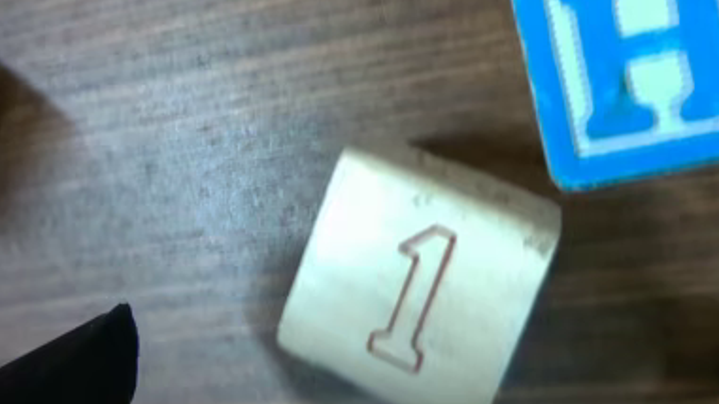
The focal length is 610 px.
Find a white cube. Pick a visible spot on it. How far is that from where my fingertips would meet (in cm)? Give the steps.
Where the fingertips would meet: pixel (430, 345), depth ≈ 9.5 cm
White cube: pixel (431, 246), depth ≈ 8.3 cm
Ahead = object depth − fingertip depth = 8.3 − 9.5 = -1.2 cm
Right of the fingertips ≈ 0.0 cm
Down from the fingertips ≈ -1.8 cm
Straight-line distance = √(ahead² + right² + down²) = √((-1.2)² + 0.0² + (-1.8)²) = 2.2 cm
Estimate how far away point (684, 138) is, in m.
0.073
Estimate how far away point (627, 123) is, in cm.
7.4
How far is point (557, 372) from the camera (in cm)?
10.9
